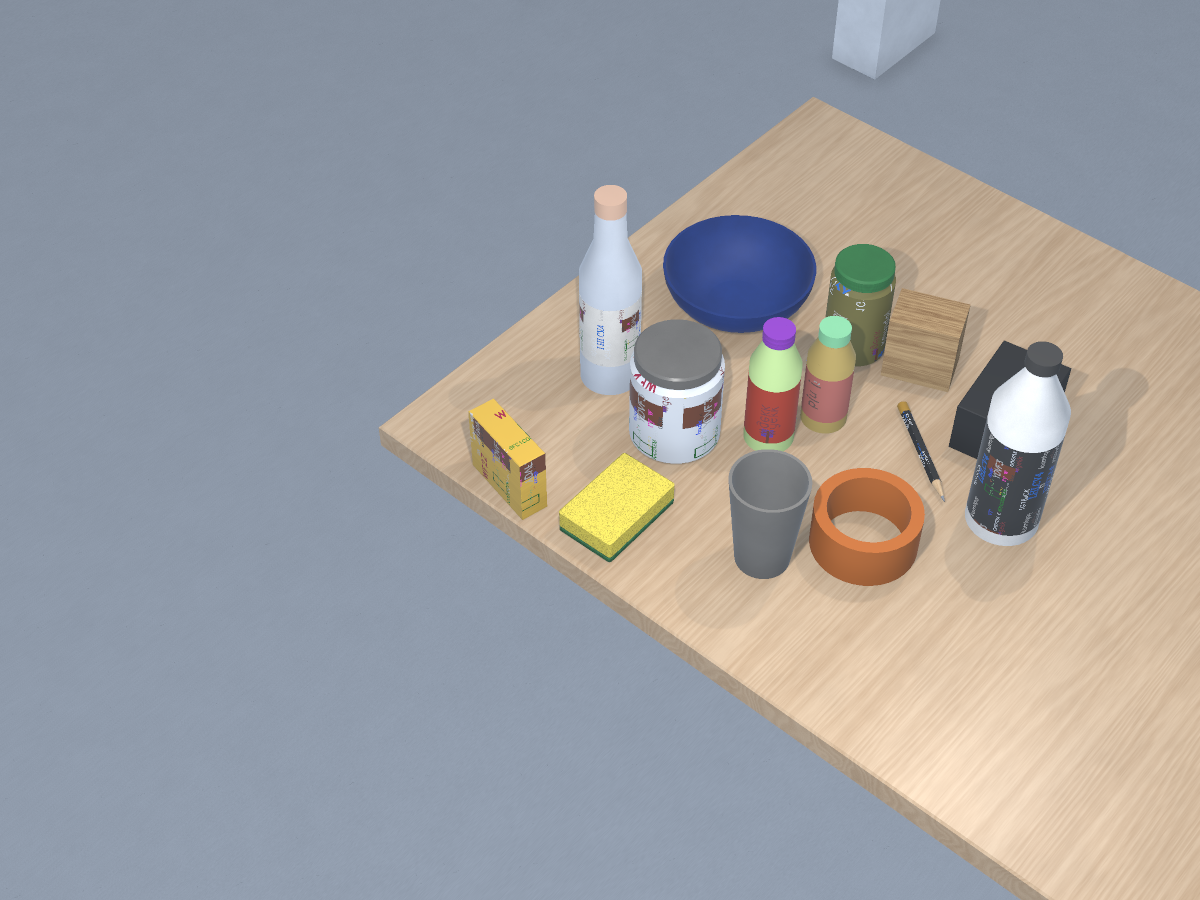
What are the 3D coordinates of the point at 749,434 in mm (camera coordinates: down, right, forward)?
(-15, 144, 1678)

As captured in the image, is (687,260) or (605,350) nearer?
(605,350)

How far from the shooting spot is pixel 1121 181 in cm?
315.9

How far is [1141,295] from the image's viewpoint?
6.002 ft

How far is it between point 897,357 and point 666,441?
0.851 feet

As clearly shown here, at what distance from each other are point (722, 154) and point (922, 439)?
5.318 ft

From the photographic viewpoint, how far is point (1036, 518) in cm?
159.1

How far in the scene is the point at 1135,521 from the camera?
5.334 feet

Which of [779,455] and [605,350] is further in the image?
[605,350]

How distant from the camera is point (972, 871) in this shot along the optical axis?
224.4 cm

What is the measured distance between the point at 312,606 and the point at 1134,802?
139.3 cm

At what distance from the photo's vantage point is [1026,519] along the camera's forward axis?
1581 millimetres

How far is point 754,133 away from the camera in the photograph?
10.675ft

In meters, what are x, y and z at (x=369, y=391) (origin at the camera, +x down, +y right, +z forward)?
(-0.094, -0.371, 2.814)

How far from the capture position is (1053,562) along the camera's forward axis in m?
1.594

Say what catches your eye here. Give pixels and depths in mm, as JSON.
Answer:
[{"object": "bottle", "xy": [1019, 450], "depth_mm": 1511}, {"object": "sponge", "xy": [616, 507], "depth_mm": 1602}]

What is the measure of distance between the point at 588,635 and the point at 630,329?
901mm

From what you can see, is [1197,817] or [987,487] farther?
[987,487]
